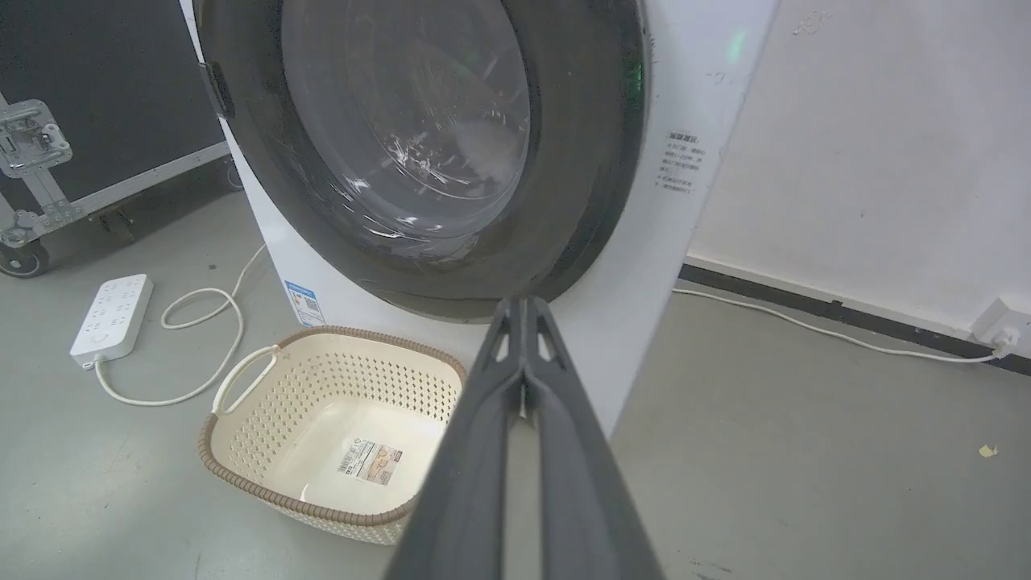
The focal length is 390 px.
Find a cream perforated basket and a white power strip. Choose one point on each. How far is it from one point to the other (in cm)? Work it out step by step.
Cream perforated basket: at (324, 440), depth ≈ 60.5 cm
White power strip: at (105, 341), depth ≈ 71.1 cm
Difference across the image ≈ 49.4 cm
Depth difference = 71.1 − 60.5 = 10.6 cm
Total distance = √(difference across the image² + depth difference²) = √(49.4² + 10.6²) = 50.5 cm
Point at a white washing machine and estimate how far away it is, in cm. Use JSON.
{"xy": [478, 139], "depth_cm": 41.1}
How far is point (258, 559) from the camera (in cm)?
48.4
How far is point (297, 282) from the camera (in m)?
0.670
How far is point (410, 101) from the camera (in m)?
0.423
